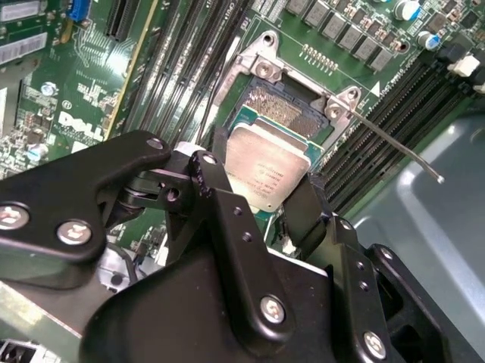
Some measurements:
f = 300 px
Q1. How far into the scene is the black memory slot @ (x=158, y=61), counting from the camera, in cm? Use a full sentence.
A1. Measured from the camera, the black memory slot @ (x=158, y=61) is 15.6 centimetres away.

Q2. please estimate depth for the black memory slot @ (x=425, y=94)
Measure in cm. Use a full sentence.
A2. The camera is separated from the black memory slot @ (x=425, y=94) by 16.3 centimetres.

